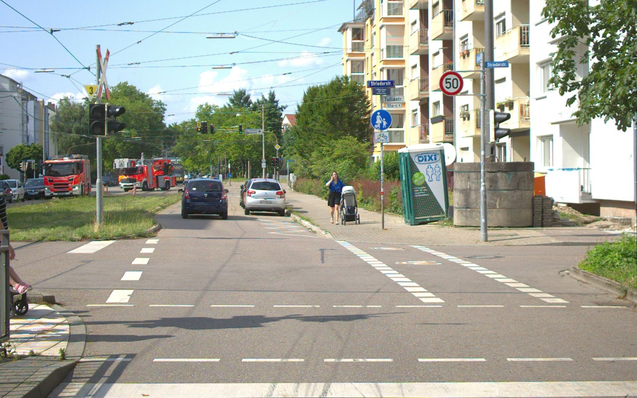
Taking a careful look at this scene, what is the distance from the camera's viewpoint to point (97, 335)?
1056cm

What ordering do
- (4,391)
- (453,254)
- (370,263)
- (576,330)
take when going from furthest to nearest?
(453,254), (370,263), (576,330), (4,391)

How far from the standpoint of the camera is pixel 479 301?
13768 millimetres

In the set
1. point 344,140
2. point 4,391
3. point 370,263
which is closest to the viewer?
point 4,391

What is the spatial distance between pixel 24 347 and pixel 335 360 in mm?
2592

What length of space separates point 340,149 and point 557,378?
67960 mm

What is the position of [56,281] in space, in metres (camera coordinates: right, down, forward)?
(-3.65, 1.21, 15.96)

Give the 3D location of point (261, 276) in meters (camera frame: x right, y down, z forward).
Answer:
(-0.83, 1.22, 17.09)

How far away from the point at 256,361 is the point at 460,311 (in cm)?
399

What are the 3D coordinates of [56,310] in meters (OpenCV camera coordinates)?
(-2.84, 1.26, 12.41)

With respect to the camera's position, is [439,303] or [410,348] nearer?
[410,348]

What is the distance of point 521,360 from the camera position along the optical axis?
9161 mm

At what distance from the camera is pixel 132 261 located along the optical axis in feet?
64.3

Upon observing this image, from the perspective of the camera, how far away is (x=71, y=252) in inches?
866

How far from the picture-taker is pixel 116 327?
11173 mm

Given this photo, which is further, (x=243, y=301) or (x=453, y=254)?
(x=453, y=254)

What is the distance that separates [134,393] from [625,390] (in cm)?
336

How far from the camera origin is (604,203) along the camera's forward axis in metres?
37.0

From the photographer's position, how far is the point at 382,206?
4640 cm

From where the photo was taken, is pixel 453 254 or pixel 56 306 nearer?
pixel 56 306

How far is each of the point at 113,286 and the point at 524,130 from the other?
33.9 meters

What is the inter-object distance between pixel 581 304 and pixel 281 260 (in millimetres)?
7923

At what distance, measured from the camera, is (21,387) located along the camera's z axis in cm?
742
